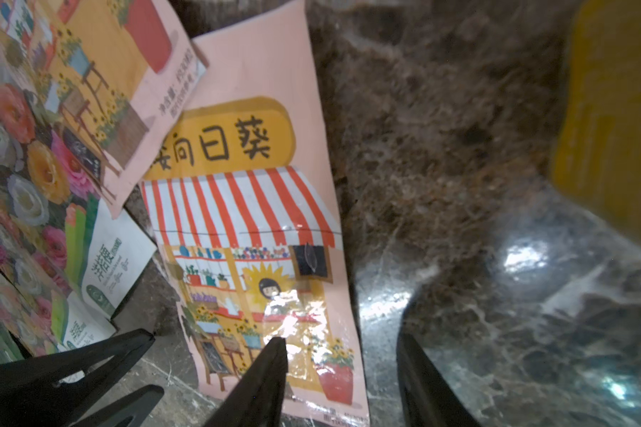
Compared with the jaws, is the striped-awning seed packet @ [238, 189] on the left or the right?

Left

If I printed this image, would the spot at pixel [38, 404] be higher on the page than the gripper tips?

No

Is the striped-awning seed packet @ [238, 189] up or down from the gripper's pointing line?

Up

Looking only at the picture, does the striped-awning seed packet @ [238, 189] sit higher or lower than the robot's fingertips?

Higher

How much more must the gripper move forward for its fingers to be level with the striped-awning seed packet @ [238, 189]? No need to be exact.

Around 3 centimeters

